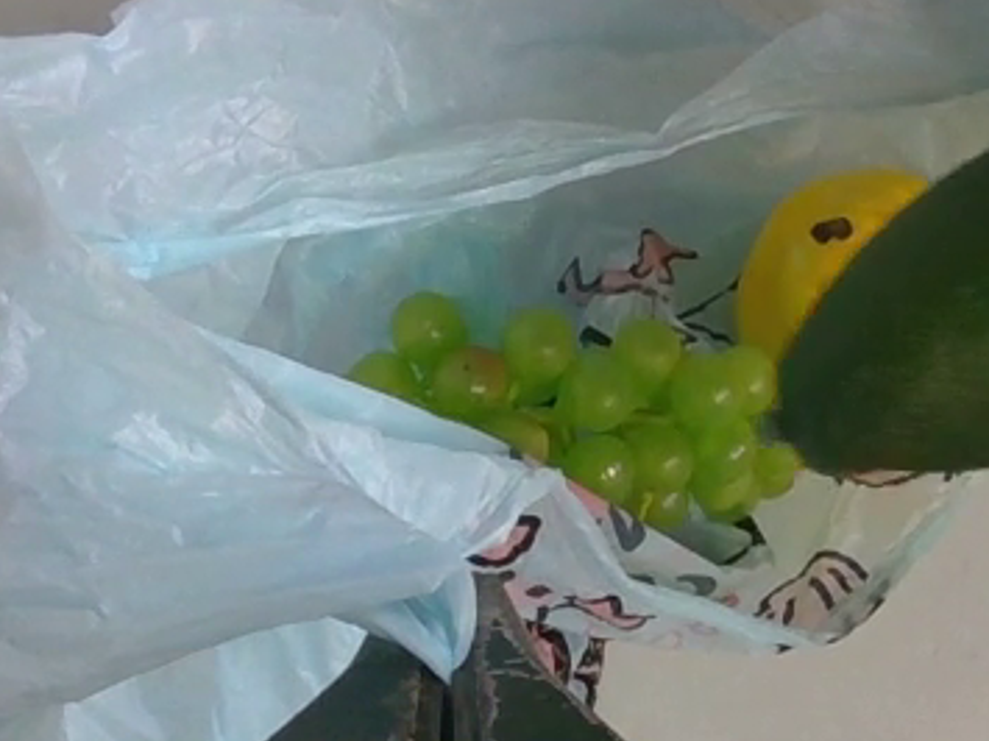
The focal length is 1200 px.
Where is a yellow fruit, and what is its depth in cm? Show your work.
Position in the image: (839, 210)
Edge pixels: (738, 330), (872, 170)
Size in pixels = √((872 - 738)² + (330 - 170)²) = 209 px
Actual size ≈ 5.6 cm
Depth = focal length · actual size / size in pixels = 1200 · 5.6 / 209 = 32.2 cm
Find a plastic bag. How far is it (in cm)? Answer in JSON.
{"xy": [480, 115], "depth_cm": 28.0}
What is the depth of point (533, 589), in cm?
26.3
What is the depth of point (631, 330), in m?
0.305
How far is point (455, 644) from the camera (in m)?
0.117
